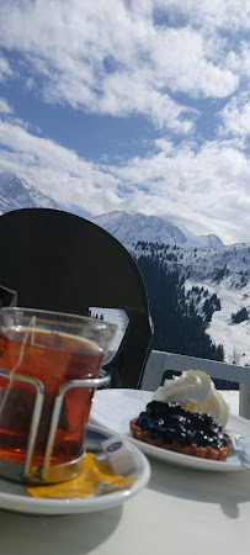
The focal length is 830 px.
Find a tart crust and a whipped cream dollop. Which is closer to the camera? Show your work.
Tart crust: at (179, 447), depth ≈ 72.3 cm
Whipped cream dollop: at (195, 395), depth ≈ 82.3 cm
Comparison: 72.3 < 82.3
Closer: tart crust
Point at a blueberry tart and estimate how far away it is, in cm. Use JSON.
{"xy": [180, 431], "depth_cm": 72.9}
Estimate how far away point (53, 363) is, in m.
0.62
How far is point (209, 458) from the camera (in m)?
0.72
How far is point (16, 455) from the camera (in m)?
0.61
